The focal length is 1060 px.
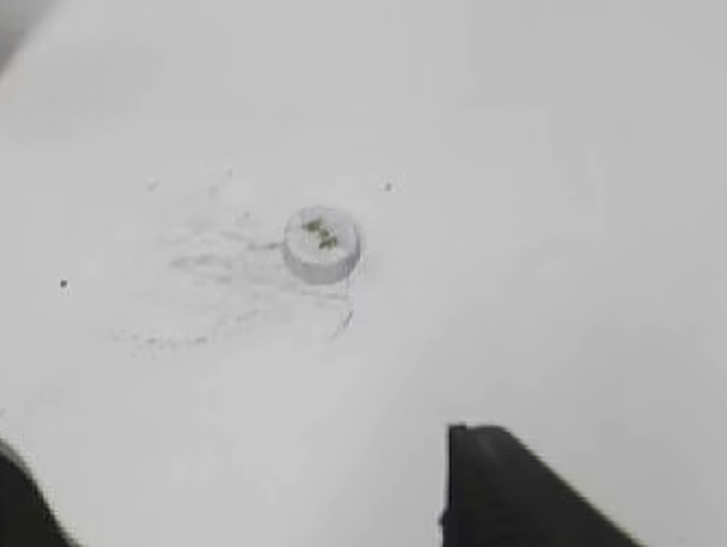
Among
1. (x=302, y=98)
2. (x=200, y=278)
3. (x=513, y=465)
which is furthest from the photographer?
(x=302, y=98)

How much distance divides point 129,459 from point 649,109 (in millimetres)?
269

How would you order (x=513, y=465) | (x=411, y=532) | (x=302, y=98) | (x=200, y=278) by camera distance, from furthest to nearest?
(x=302, y=98)
(x=200, y=278)
(x=411, y=532)
(x=513, y=465)

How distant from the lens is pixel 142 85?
1.521 feet

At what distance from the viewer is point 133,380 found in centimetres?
38.2

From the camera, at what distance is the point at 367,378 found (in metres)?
0.393

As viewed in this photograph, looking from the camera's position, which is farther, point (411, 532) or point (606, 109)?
point (606, 109)

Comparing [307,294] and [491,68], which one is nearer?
[307,294]

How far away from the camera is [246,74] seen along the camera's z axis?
472mm

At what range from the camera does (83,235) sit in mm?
416

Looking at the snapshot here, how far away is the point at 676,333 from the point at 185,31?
0.811 feet

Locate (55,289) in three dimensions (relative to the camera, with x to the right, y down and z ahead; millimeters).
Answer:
(-119, 6, 400)

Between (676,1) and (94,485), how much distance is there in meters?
0.346

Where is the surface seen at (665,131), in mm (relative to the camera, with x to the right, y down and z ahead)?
(126, -60, 472)

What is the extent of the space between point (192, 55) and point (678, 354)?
0.240 metres

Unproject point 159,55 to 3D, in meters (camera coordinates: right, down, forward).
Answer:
(-0.092, -0.098, 0.474)

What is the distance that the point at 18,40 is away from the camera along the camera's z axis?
1.551ft

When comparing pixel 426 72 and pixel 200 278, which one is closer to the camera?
pixel 200 278

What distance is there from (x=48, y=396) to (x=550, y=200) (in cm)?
21.5

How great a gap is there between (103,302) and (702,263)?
233mm

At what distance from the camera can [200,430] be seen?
1.226 ft

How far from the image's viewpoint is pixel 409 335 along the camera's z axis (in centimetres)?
40.5

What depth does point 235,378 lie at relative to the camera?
0.387 meters
